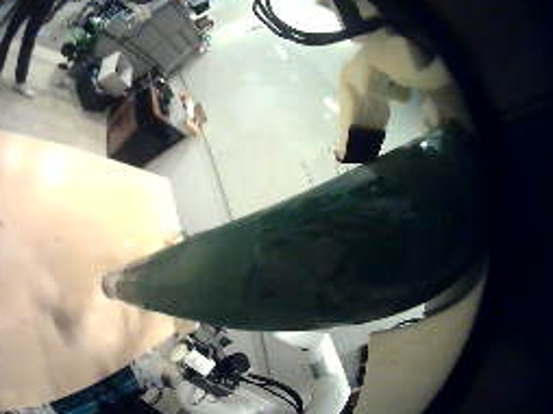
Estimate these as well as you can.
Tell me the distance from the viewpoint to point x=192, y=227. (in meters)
Maybe 1.20m.
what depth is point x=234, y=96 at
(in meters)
1.34m or so.
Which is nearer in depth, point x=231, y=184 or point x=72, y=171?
I'd say point x=72, y=171.
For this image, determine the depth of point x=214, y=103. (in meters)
1.35m.
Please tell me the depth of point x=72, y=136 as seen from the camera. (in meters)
That's 0.58m.
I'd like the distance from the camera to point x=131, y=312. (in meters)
About 0.30m from the camera.
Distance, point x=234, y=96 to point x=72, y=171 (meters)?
Approximately 1.45m.
